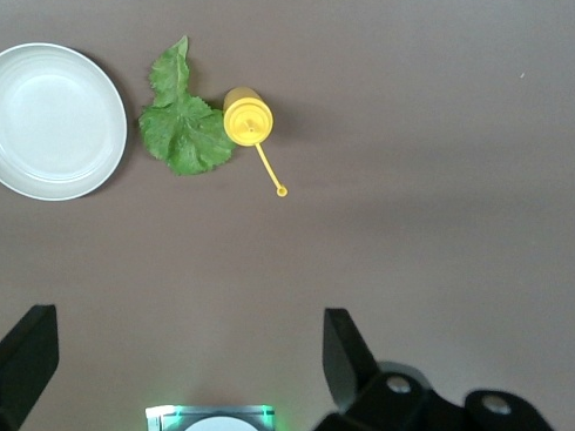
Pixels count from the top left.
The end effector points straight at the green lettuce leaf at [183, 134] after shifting 0.037 meters to the left and 0.036 meters up.
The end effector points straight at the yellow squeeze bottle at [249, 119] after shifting 0.037 meters to the right and 0.061 meters up.
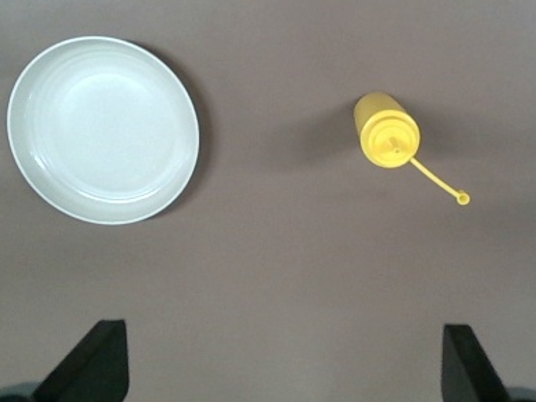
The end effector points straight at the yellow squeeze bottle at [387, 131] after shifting 0.063 meters to the right and 0.036 meters up.
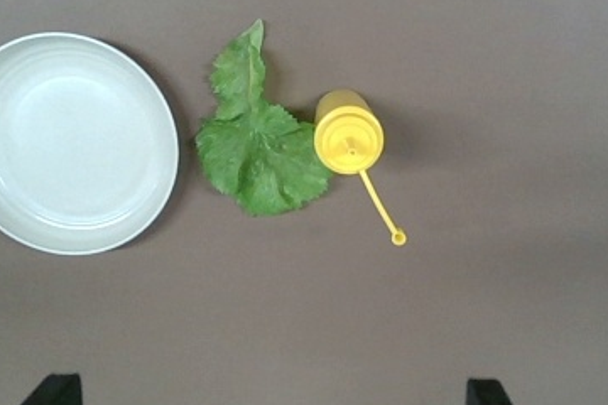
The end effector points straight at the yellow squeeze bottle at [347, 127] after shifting 0.029 meters to the right and 0.047 meters up.
